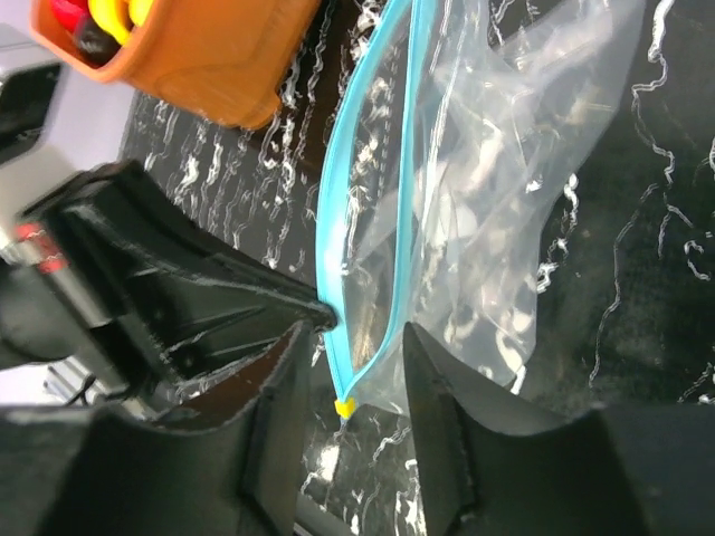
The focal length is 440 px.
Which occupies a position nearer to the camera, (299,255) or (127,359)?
(127,359)

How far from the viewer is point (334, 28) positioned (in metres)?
0.467

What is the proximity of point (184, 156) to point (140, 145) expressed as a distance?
0.469 ft

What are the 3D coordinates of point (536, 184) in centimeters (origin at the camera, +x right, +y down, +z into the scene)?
(12.5, -6.3, 31.1)

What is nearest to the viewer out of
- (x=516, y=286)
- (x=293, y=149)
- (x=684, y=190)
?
(x=684, y=190)

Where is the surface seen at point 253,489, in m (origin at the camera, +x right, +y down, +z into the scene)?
(-0.017, 0.034, 0.069)

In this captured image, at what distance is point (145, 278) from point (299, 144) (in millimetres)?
313

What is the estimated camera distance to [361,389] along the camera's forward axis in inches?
9.18

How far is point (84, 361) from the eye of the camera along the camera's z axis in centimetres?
18.4

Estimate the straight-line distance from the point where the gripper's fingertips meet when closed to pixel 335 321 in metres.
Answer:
0.070

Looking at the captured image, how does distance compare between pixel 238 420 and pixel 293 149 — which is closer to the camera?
pixel 238 420

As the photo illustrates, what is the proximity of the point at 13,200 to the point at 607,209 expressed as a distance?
315mm

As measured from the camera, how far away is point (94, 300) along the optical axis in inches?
6.76

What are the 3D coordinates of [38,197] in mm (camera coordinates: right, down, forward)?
(-129, -30, 173)

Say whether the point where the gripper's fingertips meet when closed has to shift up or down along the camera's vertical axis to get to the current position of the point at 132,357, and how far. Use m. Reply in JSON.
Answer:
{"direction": "down", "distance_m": 0.020}

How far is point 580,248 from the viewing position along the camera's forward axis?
289mm

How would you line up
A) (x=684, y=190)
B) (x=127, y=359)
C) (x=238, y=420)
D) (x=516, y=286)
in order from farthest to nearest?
(x=516, y=286), (x=684, y=190), (x=127, y=359), (x=238, y=420)

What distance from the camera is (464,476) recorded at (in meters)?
0.064

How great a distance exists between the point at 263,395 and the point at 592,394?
0.832 feet

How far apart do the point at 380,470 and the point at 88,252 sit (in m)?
0.274

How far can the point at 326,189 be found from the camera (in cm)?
19.3

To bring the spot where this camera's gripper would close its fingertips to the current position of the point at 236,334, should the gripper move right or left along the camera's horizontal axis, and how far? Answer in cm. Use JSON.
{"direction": "left", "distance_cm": 6.0}

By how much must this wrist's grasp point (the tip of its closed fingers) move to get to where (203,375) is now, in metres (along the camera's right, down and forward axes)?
(-0.076, 0.031, 0.065)

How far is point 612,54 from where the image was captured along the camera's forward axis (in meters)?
0.295

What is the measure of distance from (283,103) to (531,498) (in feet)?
1.678

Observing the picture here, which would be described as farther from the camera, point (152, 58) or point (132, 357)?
point (152, 58)

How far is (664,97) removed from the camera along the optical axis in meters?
0.274
